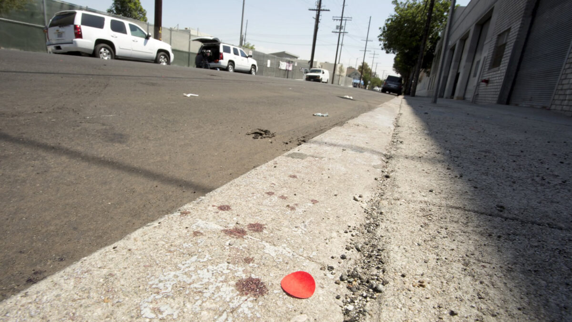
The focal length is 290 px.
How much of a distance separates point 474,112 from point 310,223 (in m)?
7.67

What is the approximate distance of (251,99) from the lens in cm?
637

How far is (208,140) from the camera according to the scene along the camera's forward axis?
10.8 ft

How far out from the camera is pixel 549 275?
114 cm

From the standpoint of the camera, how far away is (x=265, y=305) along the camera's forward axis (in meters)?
0.98

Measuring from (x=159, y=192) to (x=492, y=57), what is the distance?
16.6 metres

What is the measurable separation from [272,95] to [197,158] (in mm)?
5225

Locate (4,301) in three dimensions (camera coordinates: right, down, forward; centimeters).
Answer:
(-89, 44, 92)

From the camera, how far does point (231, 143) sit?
3.33 metres

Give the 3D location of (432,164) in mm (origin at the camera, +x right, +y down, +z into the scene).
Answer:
(1227, 32, 2461)

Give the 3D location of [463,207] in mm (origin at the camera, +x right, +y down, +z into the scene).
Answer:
(1016, 265, 1683)

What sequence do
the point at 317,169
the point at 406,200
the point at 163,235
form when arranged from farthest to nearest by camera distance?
the point at 317,169, the point at 406,200, the point at 163,235

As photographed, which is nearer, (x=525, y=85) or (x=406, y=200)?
(x=406, y=200)

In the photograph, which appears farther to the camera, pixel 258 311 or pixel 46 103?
pixel 46 103

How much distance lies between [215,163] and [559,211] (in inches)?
95.3

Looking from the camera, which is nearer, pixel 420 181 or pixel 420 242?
pixel 420 242

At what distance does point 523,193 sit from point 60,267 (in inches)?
101

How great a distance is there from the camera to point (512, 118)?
6305mm

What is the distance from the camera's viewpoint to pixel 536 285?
1083mm

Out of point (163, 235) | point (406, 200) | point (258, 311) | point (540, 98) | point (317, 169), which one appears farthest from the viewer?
point (540, 98)

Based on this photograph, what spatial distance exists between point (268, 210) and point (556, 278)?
48.0 inches

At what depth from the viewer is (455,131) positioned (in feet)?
13.1

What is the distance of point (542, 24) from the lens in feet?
33.0
